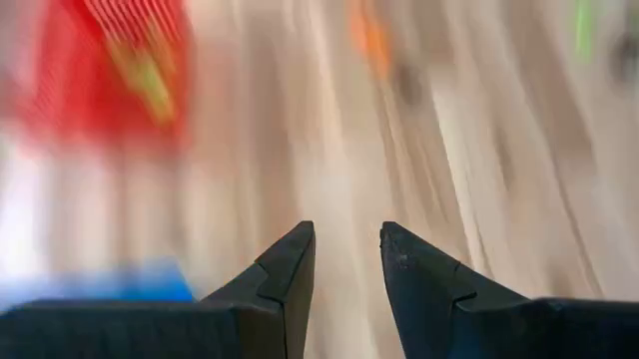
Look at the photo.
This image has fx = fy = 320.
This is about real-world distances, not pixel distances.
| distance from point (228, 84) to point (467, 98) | 22 cm |
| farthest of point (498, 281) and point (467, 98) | point (467, 98) |
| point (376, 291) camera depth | 25 cm |
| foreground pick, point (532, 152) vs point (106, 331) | point (106, 331) |
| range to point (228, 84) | 30 cm |
